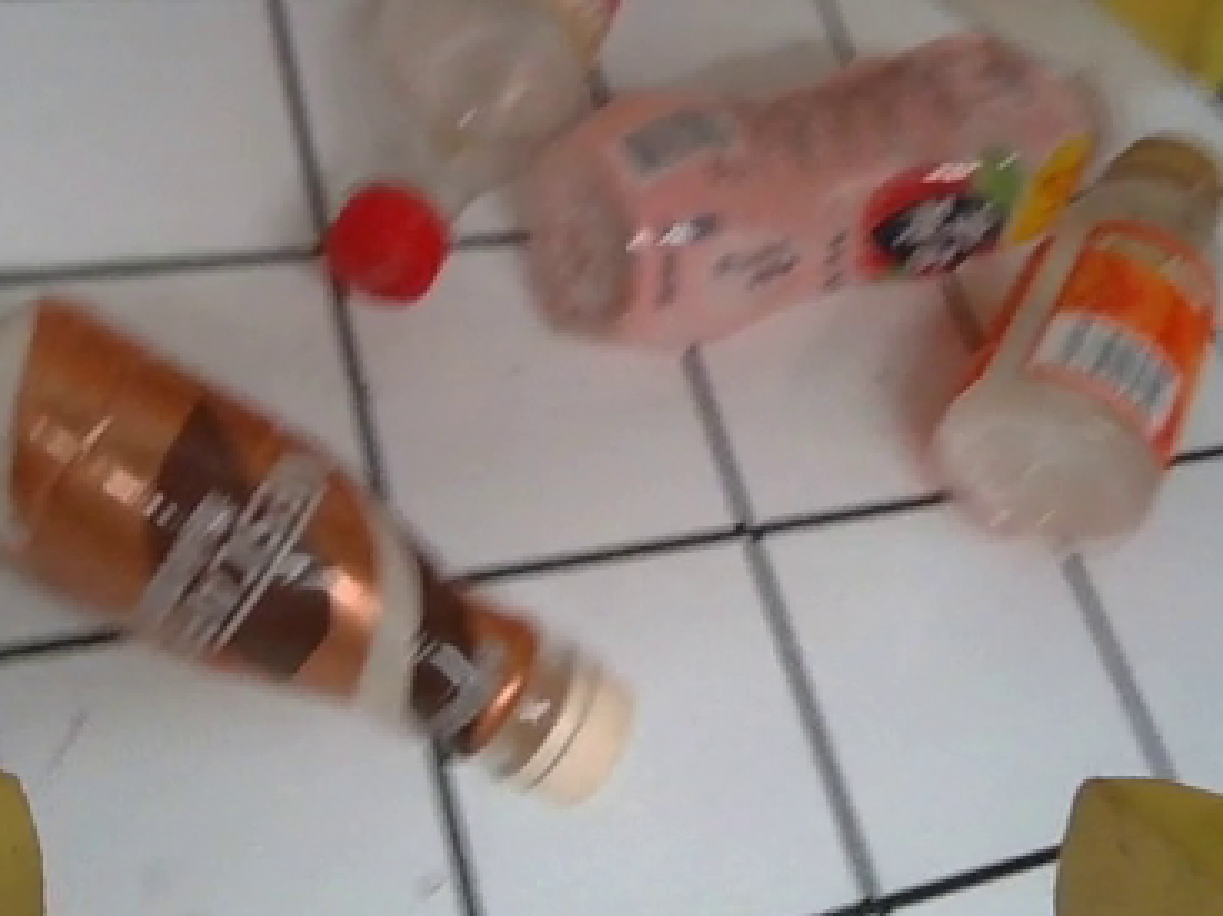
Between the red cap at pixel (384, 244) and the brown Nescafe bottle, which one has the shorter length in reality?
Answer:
The red cap.
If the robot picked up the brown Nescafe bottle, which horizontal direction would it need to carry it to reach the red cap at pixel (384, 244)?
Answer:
Right.
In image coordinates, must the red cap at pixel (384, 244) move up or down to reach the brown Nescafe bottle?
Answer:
Down.
